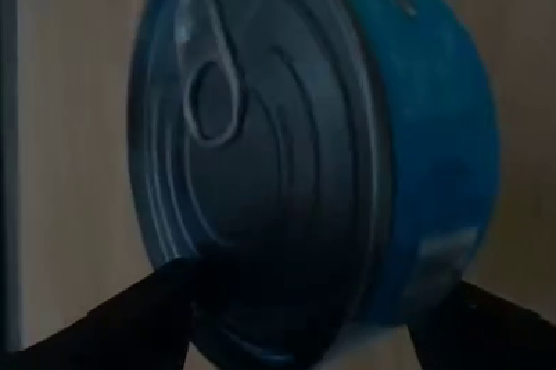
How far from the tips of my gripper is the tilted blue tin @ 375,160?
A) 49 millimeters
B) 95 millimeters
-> A) 49 millimeters
